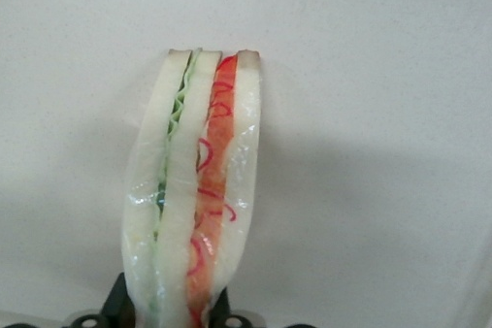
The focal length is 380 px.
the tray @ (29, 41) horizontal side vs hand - Left.
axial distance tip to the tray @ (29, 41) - 48 mm.
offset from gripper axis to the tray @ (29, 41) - 76 mm to the left, then 113 mm up.
